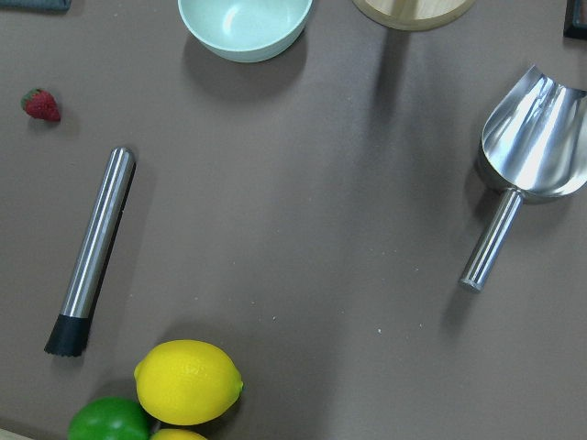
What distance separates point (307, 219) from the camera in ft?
1.35

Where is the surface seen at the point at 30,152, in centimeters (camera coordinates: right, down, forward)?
(-28.5, -7.1, 45.6)

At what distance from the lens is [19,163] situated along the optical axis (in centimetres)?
45.5

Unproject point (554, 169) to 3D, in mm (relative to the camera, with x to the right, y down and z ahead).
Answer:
(230, -44, 375)

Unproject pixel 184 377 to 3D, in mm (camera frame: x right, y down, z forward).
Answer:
(-87, 125, 334)

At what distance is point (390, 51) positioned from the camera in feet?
1.45

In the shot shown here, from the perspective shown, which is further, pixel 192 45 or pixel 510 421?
pixel 192 45

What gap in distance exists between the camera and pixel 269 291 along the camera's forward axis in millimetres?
401

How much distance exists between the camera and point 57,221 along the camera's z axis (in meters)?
0.44

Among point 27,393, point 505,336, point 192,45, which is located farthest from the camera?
point 192,45

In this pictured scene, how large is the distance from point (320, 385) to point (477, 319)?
0.15m

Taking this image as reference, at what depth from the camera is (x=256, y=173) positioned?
42.7cm

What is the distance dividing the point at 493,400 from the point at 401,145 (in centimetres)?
24.4

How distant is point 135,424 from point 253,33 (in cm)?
39.5

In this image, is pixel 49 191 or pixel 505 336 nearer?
pixel 505 336

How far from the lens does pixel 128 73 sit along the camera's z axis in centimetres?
46.6

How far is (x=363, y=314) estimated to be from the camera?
38.8cm

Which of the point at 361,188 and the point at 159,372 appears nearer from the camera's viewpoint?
the point at 159,372

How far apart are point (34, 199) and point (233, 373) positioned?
11.14 inches

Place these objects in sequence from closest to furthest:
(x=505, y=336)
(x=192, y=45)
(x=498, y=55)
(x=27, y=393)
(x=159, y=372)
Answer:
(x=159, y=372) < (x=505, y=336) < (x=27, y=393) < (x=498, y=55) < (x=192, y=45)

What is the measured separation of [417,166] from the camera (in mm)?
413

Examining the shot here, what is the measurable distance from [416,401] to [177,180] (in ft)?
1.01

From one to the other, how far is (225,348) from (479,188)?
283 millimetres
